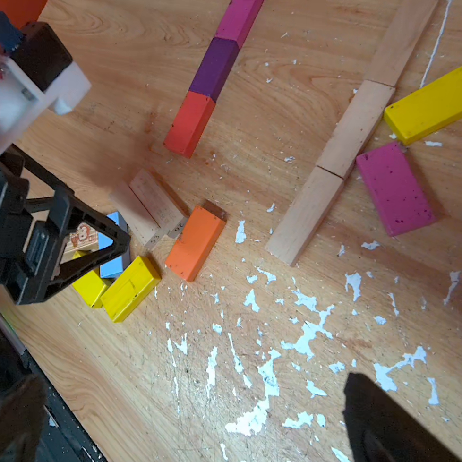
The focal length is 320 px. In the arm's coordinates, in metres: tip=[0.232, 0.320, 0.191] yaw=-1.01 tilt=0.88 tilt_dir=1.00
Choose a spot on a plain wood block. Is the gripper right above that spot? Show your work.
Plain wood block: pixel (319, 192)
Going straight down, the gripper lands at: (299, 350)
Offset right in the picture ≈ 0.028 m
Offset up in the picture ≈ 0.111 m
Picture right, in the arm's axes = (cos(yaw), sin(yaw)) = (cos(-1.01), sin(-1.01)) = (0.532, -0.847)
Picture up, in the arm's axes = (-sin(yaw), cos(yaw)) = (0.847, 0.532)
Move = offset right × picture right + offset up × picture up = 0.028 × (0.532, -0.847) + 0.111 × (0.847, 0.532) = (0.109, 0.035) m
New position = tip + move = (0.232, 0.320) + (0.109, 0.035) = (0.341, 0.355) m
Length of the move = √(0.109² + 0.035²) = 0.114 m
Lined up (within 0.02 m)? 0.114 ≥ 0.02, so no
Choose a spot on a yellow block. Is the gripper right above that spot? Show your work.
Yellow block: pixel (455, 95)
Going straight down, the gripper lands at: (299, 350)
Offset right in the picture ≈ 0.126 m
Offset up in the picture ≈ 0.164 m
Picture right, in the arm's axes = (cos(yaw), sin(yaw)) = (cos(-1.01), sin(-1.01)) = (0.532, -0.847)
Picture up, in the arm's axes = (-sin(yaw), cos(yaw)) = (0.847, 0.532)
Move = offset right × picture right + offset up × picture up = 0.126 × (0.532, -0.847) + 0.164 × (0.847, 0.532) = (0.206, -0.019) m
New position = tip + move = (0.232, 0.320) + (0.206, -0.019) = (0.438, 0.301) m
Length of the move = √(0.206² + (-0.019)²) = 0.207 m
Lined up (within 0.02 m)? 0.207 ≥ 0.02, so no
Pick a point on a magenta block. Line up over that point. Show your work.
Magenta block: pixel (401, 203)
Going straight down, the gripper lands at: (299, 350)
Offset right in the picture ≈ 0.081 m
Offset up in the picture ≈ 0.095 m
Picture right, in the arm's axes = (cos(yaw), sin(yaw)) = (cos(-1.01), sin(-1.01)) = (0.532, -0.847)
Picture up, in the arm's axes = (-sin(yaw), cos(yaw)) = (0.847, 0.532)
Move = offset right × picture right + offset up × picture up = 0.081 × (0.532, -0.847) + 0.095 × (0.847, 0.532) = (0.124, -0.018) m
New position = tip + move = (0.232, 0.320) + (0.124, -0.018) = (0.356, 0.302) m
Length of the move = √(0.124² + (-0.018)²) = 0.125 m
Lined up before the move (within 0.02 m)? 0.125 ≥ 0.02, so no
